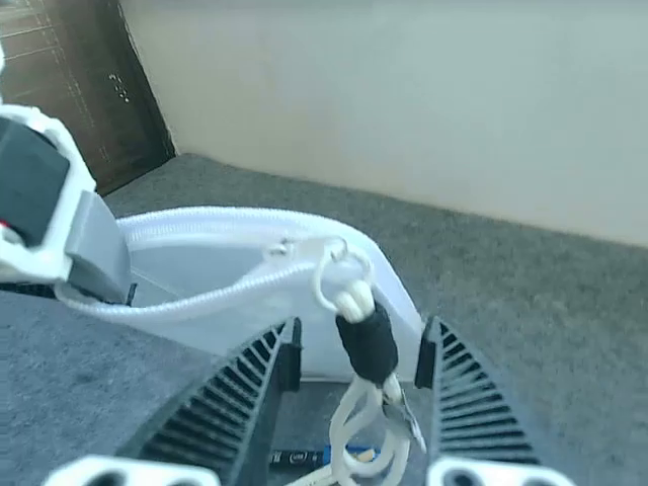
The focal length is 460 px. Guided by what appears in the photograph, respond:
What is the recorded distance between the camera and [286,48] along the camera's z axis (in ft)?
1.595

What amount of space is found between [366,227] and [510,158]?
16.0cm

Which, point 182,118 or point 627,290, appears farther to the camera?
point 182,118

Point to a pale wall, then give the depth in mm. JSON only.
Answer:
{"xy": [405, 101], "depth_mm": 446}

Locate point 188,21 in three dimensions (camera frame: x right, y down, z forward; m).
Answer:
(-0.176, -0.261, 0.540)

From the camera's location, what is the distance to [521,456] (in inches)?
3.12

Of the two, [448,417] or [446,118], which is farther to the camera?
[446,118]

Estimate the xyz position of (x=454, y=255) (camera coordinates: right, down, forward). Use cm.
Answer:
(11.2, 1.2, 43.8)

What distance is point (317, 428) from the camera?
12.34 inches

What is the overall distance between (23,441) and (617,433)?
412 millimetres

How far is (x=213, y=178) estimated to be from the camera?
2.065ft

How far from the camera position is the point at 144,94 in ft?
2.221

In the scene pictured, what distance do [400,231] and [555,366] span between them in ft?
0.670

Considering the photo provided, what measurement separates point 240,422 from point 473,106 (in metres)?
0.385

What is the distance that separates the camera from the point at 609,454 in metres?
0.272

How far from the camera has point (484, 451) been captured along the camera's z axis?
0.081 metres

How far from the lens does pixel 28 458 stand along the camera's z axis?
0.327 metres

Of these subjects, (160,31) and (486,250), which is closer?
(486,250)
